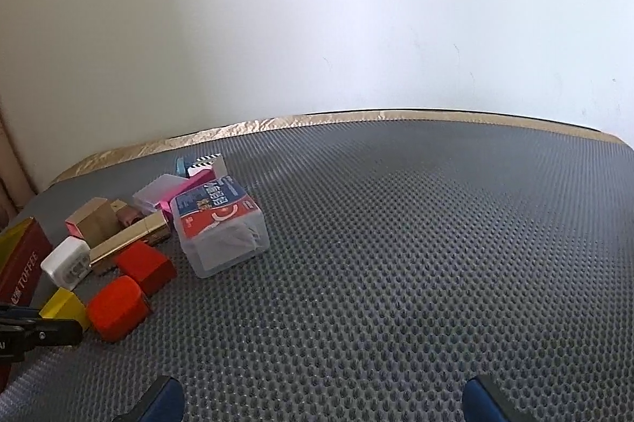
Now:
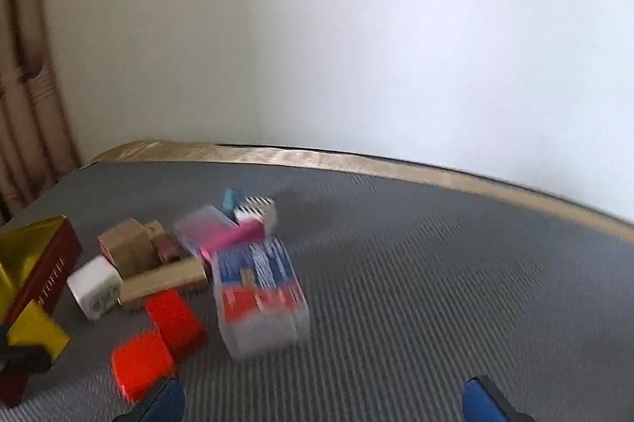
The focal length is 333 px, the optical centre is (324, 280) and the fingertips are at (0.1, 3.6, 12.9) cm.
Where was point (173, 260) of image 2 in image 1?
[136, 221]
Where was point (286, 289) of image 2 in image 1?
[240, 203]
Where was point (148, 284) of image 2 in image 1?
[115, 244]
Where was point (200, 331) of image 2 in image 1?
[168, 268]
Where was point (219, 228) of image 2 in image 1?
[174, 186]
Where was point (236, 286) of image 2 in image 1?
[193, 212]
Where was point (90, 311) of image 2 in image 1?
[65, 283]
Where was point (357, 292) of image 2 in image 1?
[310, 205]
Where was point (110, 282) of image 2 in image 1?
[79, 253]
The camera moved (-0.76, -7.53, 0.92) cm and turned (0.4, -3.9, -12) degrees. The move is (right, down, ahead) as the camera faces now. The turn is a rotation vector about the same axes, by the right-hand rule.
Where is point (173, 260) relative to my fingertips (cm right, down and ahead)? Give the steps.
In image 1: (136, 221)
Lens distortion: too large to triangulate
Depth ≈ 30.6 cm
Right of the camera ≈ -15.0 cm
Down from the camera ≈ -2.0 cm
From the fingertips = (right, down, depth) - fingertips = (-15.0, -2.0, 30.6) - (0.1, 3.6, 12.9) = (-15.1, -5.6, 17.7) cm
Is that point where the fingertips would close? no
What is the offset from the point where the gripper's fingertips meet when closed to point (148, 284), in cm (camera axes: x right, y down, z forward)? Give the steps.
In image 1: (115, 244)
Lens distortion: too large to triangulate
Depth ≈ 26.6 cm
Right of the camera ≈ -15.6 cm
Down from the camera ≈ 0.3 cm
From the fingertips = (right, down, depth) - fingertips = (-15.6, 0.3, 26.6) - (0.1, 3.6, 12.9) = (-15.7, -3.3, 13.7) cm
Is that point where the fingertips would close? no
